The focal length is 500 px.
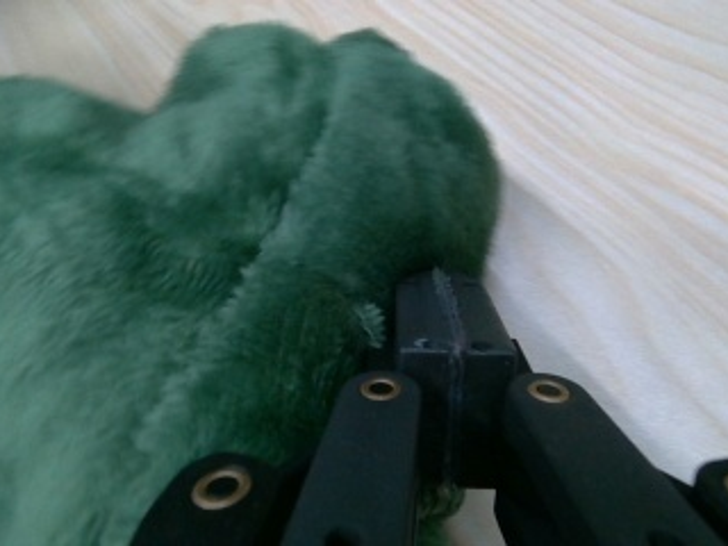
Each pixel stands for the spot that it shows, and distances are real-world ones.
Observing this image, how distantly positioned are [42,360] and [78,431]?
0.046 feet

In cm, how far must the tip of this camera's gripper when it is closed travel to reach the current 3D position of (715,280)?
8.4

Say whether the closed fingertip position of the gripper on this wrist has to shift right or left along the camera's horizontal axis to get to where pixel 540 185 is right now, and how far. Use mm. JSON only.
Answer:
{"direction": "right", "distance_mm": 42}

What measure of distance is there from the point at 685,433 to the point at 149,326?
0.398ft

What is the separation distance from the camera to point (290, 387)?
8.1cm

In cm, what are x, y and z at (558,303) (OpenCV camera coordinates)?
(5.4, 0.9, 13.5)

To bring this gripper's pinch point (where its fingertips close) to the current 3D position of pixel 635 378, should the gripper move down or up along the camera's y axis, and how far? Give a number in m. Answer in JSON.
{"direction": "down", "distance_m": 0.021}

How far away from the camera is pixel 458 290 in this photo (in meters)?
0.093

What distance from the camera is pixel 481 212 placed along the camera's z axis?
0.128m

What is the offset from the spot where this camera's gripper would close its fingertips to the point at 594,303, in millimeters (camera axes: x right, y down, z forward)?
(50, 2, 21)

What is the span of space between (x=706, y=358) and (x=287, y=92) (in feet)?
0.397

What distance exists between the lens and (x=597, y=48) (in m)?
0.174

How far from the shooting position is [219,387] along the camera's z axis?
7.8 centimetres

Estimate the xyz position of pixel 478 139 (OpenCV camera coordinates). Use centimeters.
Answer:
(3.1, -3.6, 13.2)

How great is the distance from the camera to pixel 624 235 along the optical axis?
14.0cm

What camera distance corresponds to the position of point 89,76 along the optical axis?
226 millimetres

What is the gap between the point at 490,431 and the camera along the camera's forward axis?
0.247 feet

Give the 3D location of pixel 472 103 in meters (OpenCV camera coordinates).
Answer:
(0.039, -0.060, 0.174)

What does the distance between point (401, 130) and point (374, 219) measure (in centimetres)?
2.5

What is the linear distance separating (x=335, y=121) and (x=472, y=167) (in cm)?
4.2

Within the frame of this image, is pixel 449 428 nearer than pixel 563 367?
Yes

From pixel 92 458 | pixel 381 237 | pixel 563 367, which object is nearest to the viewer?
pixel 92 458

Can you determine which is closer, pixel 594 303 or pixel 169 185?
pixel 169 185

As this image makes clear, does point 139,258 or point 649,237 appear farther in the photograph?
point 649,237

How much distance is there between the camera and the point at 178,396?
77mm

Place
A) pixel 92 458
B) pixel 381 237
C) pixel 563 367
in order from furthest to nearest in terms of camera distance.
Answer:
pixel 563 367 → pixel 381 237 → pixel 92 458
